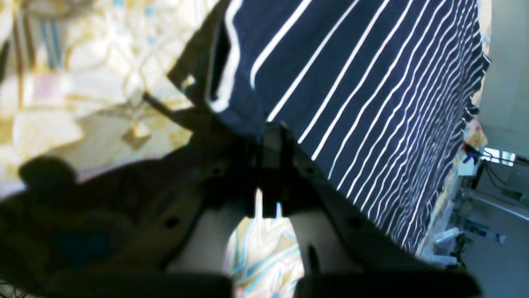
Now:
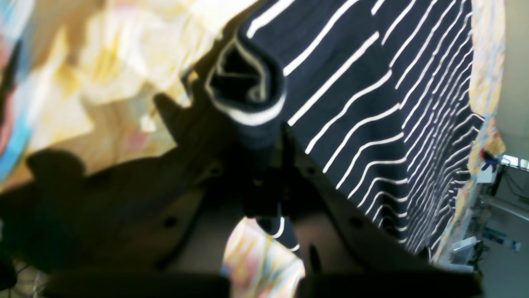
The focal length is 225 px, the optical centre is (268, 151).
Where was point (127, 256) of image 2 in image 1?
on the gripper
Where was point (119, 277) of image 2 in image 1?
on the gripper
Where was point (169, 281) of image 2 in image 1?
on the gripper
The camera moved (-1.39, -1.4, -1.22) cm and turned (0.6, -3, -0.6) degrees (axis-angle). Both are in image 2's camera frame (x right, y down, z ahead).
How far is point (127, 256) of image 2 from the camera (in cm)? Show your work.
Same point in image 1: it moves with the camera, so can't triangulate
Depth by eye ≈ 5.3 cm
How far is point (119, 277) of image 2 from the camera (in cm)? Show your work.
Same point in image 1: it moves with the camera, so can't triangulate
Depth by eye ≈ 4.0 cm
